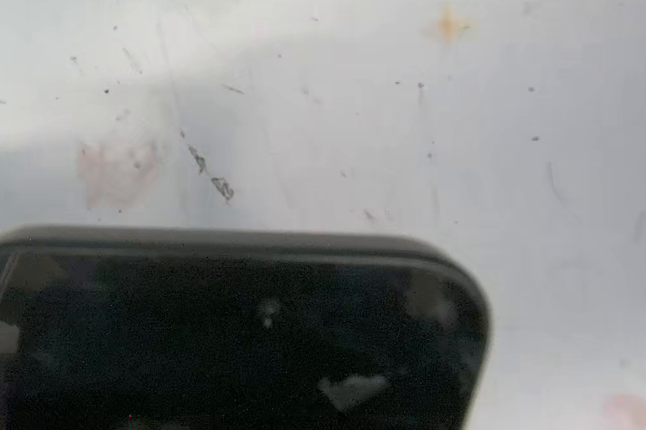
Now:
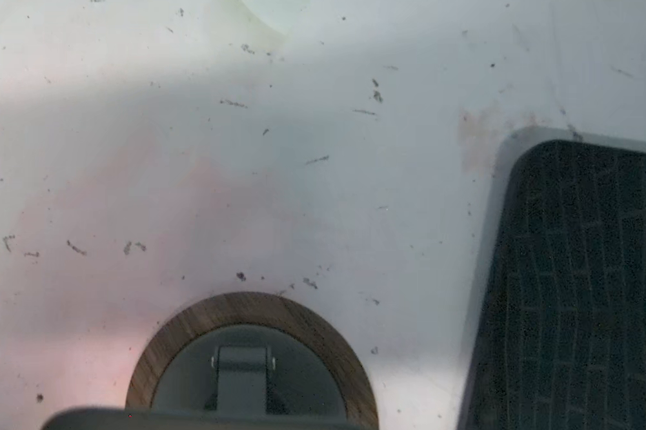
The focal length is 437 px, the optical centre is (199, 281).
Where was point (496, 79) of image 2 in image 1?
[111, 105]
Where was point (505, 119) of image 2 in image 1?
[124, 147]
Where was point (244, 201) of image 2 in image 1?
out of view
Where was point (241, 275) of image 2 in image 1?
out of view
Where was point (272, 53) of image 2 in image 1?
out of view
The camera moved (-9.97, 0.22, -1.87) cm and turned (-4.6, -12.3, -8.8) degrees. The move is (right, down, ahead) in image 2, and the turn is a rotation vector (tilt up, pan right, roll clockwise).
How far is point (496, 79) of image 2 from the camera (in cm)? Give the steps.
In image 1: (111, 105)
Lens distortion: small, but non-square pixels can throw off triangulation
Depth by eye ≈ 16.4 cm
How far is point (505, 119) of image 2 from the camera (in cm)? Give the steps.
In image 1: (124, 147)
Lens distortion: small, but non-square pixels can throw off triangulation
Depth by eye ≈ 16.2 cm
